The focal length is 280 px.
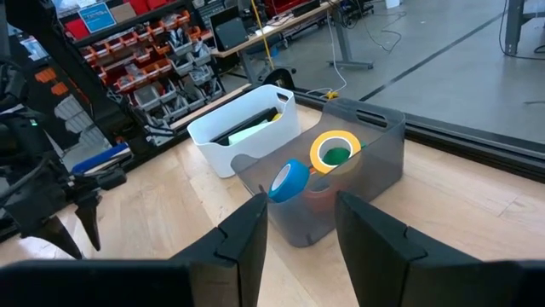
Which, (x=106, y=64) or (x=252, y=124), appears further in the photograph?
(x=106, y=64)

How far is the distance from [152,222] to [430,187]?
1.384ft

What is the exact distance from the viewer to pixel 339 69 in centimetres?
324.1

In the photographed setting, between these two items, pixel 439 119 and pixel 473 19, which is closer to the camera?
pixel 439 119

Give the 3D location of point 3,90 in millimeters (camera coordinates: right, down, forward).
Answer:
(-320, -76, 323)

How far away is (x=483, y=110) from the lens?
1765 millimetres

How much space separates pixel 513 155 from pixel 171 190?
20.47 inches

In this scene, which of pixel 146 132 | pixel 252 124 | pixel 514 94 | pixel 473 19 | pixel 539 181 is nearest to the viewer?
pixel 539 181

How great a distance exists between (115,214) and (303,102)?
456 mm

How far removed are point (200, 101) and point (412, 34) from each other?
108.21 inches

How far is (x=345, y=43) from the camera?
310.7 cm

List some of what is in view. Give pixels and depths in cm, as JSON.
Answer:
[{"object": "grey tape bin", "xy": [375, 166], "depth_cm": 31.7}]

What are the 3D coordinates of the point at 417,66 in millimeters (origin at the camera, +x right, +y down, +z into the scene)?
(1378, -834, 2598)

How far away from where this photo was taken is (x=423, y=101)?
2089mm

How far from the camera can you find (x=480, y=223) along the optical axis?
0.27m

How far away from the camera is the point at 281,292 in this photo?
0.28 meters

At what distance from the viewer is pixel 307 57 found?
4.06m

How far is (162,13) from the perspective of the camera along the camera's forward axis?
79.62 inches
